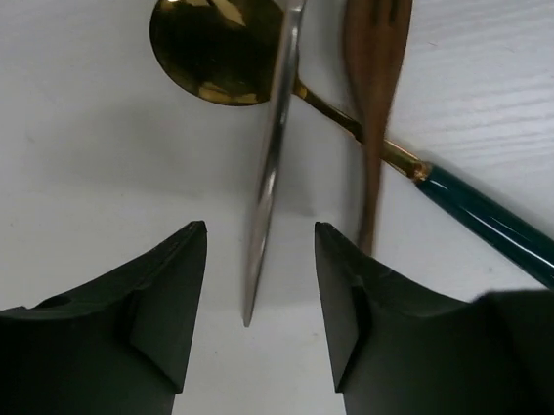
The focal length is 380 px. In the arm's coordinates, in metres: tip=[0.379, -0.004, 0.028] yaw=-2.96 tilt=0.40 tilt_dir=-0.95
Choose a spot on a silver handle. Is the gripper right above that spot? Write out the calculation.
Silver handle: pixel (265, 212)
Going straight down, the gripper lands at: (263, 212)
Offset right in the picture ~ 0.000 m
Offset up in the picture ~ 0.001 m
Picture right, in the arm's axes = (cos(yaw), sin(yaw)) = (cos(-2.96), sin(-2.96)) = (-0.984, -0.181)
Picture up, in the arm's axes = (-sin(yaw), cos(yaw)) = (0.181, -0.984)
Move = offset right * picture right + offset up * picture up = 0.000 * (-0.984, -0.181) + 0.001 * (0.181, -0.984) = (0.000, -0.001) m
Target = tip + move = (0.379, -0.004) + (0.000, -0.001) = (0.379, -0.005) m
Distance to move = sqrt(0.000**2 + (-0.001)**2) = 0.001 m
Lined up (within 0.02 m)? 0.001 < 0.02, so yes
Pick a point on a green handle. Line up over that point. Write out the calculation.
Green handle: pixel (492, 222)
Going straight down, the gripper lands at: (263, 212)
Offset right in the picture ~ 0.085 m
Offset up in the picture ~ 0.010 m (measured parallel to the ground, though from here the point appears below the landing spot)
Picture right, in the arm's axes = (cos(yaw), sin(yaw)) = (cos(-2.96), sin(-2.96)) = (-0.984, -0.181)
Picture up, in the arm's axes = (-sin(yaw), cos(yaw)) = (0.181, -0.984)
Move = offset right * picture right + offset up * picture up = 0.085 * (-0.984, -0.181) + 0.010 * (0.181, -0.984) = (-0.082, -0.025) m
Target = tip + move = (0.379, -0.004) + (-0.082, -0.025) = (0.297, -0.029) m
Distance to move = sqrt((-0.082)**2 + (-0.025)**2) = 0.086 m
Lined up before the move (within 0.02 m)? 0.086 >= 0.02, so no
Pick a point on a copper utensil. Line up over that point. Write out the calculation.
Copper utensil: pixel (377, 65)
Going straight down, the gripper lands at: (263, 212)
Offset right in the picture ~ 0.038 m
Offset up in the picture ~ 0.062 m
Picture right, in the arm's axes = (cos(yaw), sin(yaw)) = (cos(-2.96), sin(-2.96)) = (-0.984, -0.181)
Picture up, in the arm's axes = (-sin(yaw), cos(yaw)) = (0.181, -0.984)
Move = offset right * picture right + offset up * picture up = 0.038 * (-0.984, -0.181) + 0.062 * (0.181, -0.984) = (-0.026, -0.068) m
Target = tip + move = (0.379, -0.004) + (-0.026, -0.068) = (0.353, -0.072) m
Distance to move = sqrt((-0.026)**2 + (-0.068)**2) = 0.073 m
Lined up before the move (within 0.02 m)? 0.073 >= 0.02, so no
